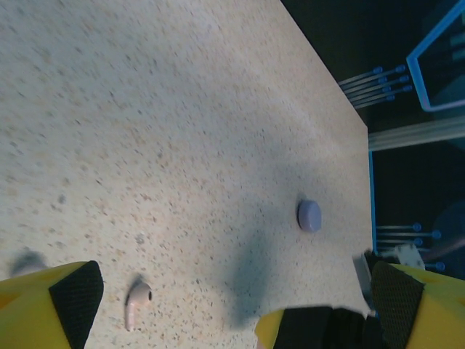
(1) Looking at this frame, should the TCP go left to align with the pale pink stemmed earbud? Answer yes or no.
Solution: yes
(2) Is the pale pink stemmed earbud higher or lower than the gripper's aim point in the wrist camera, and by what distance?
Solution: From the hand camera's perspective, the pale pink stemmed earbud is offset from the gripper centerline by 10.1 cm down.
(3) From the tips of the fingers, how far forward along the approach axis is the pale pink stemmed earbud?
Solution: The approach-axis offset between the TCP and the pale pink stemmed earbud is 7.0 cm.
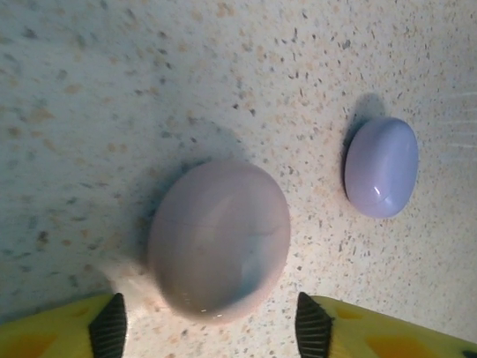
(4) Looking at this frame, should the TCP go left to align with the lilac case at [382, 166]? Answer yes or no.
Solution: no
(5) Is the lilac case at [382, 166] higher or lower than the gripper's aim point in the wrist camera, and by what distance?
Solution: From the hand camera's perspective, the lilac case at [382, 166] is offset from the gripper centerline by 1.2 cm up.
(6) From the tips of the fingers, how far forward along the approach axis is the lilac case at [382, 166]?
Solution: The approach-axis offset between the TCP and the lilac case at [382, 166] is 7.2 cm.
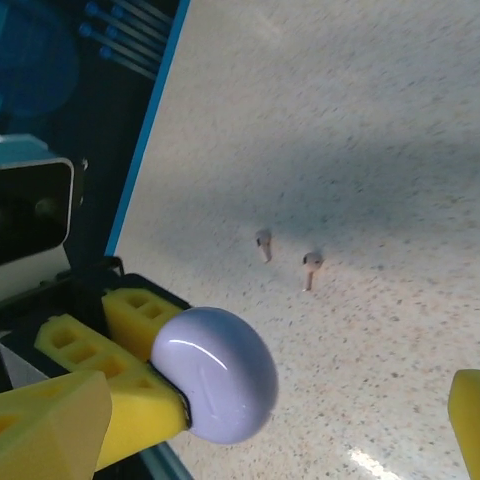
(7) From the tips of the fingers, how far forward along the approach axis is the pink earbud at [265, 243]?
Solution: The approach-axis offset between the TCP and the pink earbud at [265, 243] is 27.1 cm.
